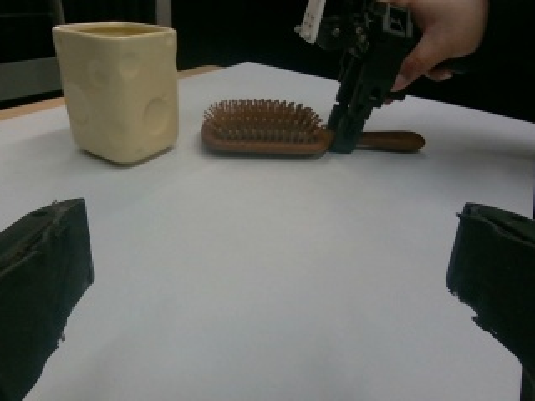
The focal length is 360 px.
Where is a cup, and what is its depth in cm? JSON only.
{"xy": [119, 92], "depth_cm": 29.1}
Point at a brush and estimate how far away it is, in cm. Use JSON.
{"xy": [263, 129], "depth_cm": 36.1}
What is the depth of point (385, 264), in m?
0.239
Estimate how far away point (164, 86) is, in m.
0.322
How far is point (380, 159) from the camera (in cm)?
37.7
